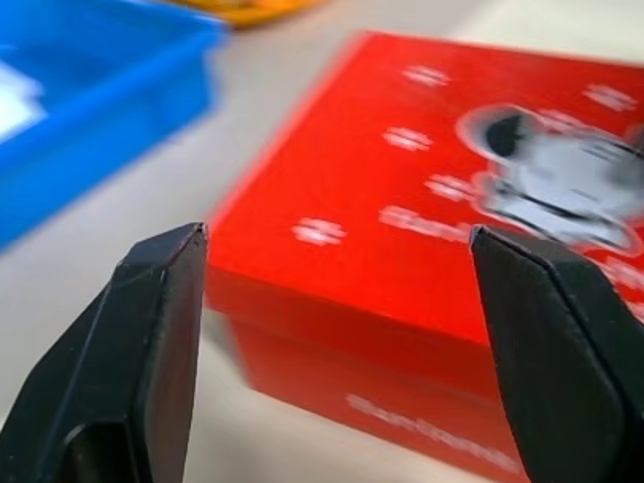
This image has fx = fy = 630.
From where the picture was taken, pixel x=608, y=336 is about 6.9 cm away.
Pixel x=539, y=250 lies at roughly 8.5 cm from the camera.
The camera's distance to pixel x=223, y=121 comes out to 38.8 cm.
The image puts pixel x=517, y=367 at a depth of 8.5 cm.
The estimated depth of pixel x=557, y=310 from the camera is 7.4 cm.
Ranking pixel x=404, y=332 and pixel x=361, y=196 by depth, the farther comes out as pixel x=361, y=196.
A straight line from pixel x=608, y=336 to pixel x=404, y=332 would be 10.9 cm long.
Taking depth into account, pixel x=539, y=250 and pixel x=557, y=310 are 1.3 cm apart.
